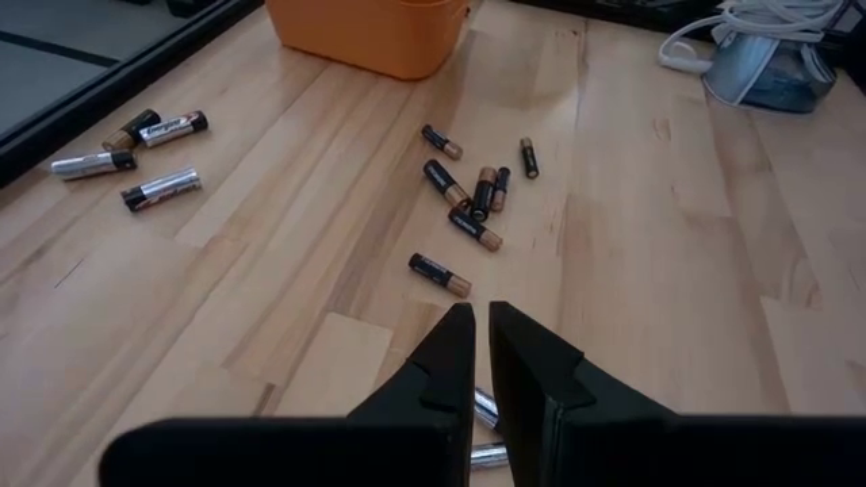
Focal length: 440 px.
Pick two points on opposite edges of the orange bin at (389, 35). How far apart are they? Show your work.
Real span ~ 18.1 cm
Edges: (280, 39), (456, 39)
Apparent span = 456 - 280 = 176 px
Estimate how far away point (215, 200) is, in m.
0.314
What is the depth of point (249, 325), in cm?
25.5
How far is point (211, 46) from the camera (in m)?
0.452
